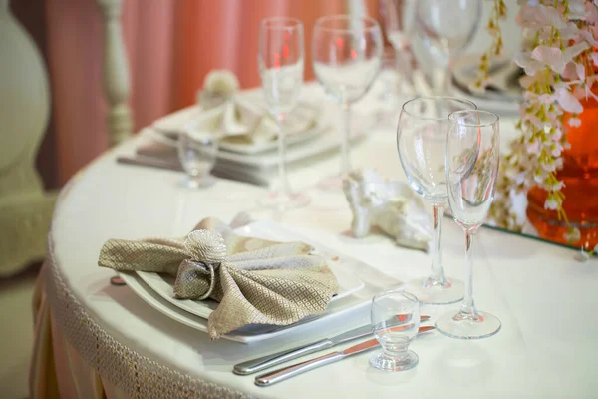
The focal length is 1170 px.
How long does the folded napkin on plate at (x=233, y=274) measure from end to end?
8.9 inches
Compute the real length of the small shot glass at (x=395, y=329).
2.8 inches
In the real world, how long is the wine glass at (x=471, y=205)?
8.3 inches
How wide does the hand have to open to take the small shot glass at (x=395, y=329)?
1.6 inches
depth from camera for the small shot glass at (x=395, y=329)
41.2 inches
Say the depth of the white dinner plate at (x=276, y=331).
42.2 inches
